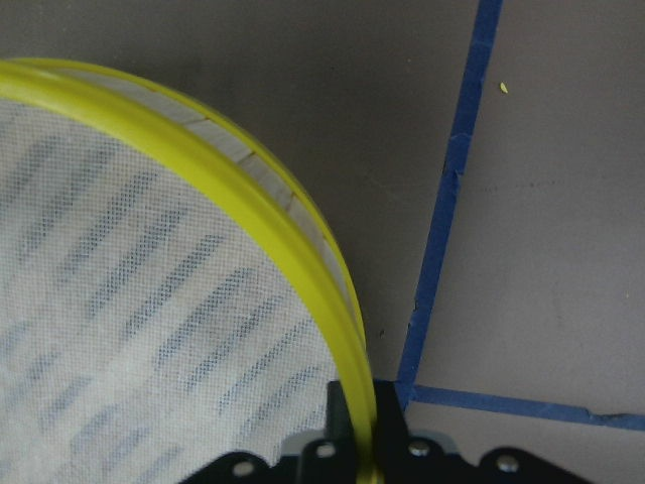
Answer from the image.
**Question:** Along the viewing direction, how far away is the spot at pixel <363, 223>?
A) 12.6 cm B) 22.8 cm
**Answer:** B

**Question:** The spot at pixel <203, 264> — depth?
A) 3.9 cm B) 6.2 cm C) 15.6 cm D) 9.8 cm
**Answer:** C

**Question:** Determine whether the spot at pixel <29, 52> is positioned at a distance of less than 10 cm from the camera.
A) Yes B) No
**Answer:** B

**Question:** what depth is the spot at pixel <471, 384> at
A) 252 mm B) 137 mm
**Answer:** A

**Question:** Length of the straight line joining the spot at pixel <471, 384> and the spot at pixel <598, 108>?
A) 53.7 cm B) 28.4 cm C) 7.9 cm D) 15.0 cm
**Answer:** D

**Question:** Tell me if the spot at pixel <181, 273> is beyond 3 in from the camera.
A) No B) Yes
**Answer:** B

